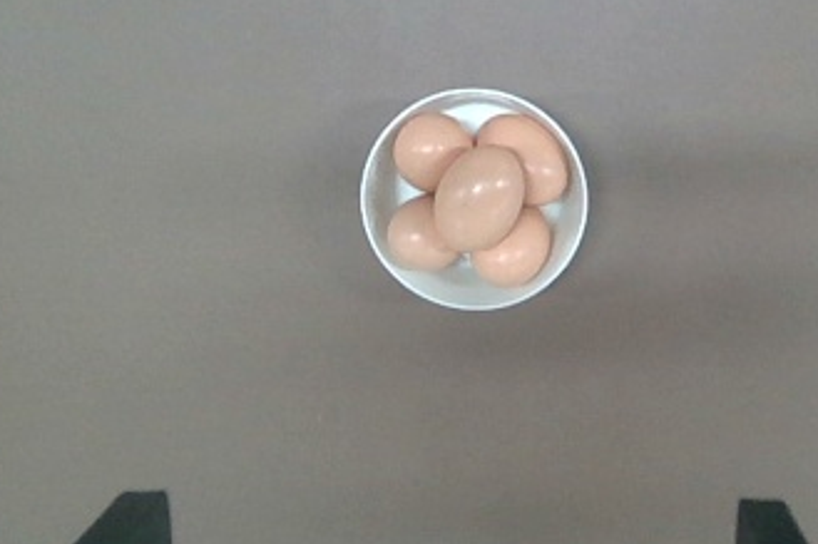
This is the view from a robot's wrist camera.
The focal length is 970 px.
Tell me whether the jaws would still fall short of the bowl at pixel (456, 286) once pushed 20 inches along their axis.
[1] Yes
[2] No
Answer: 2
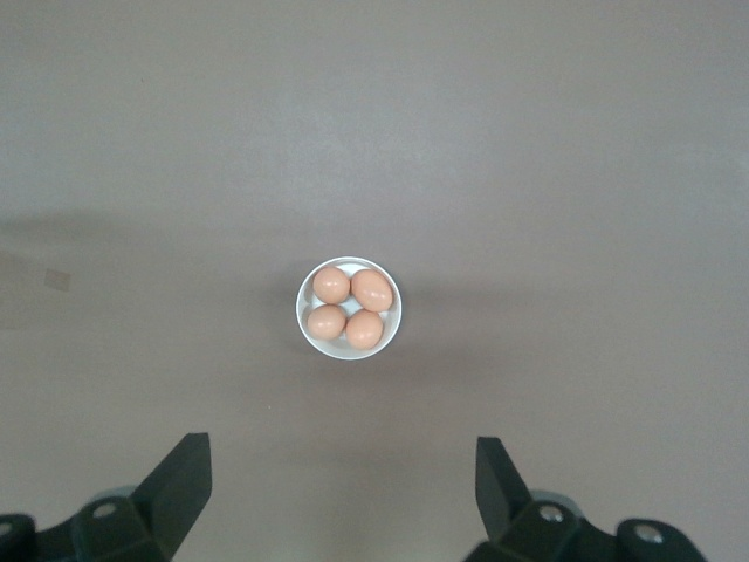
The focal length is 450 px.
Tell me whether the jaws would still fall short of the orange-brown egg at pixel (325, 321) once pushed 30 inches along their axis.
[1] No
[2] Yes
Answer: 1
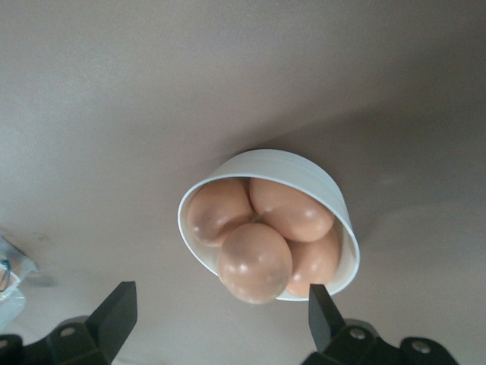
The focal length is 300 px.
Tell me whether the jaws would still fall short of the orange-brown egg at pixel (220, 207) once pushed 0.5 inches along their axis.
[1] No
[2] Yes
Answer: 2
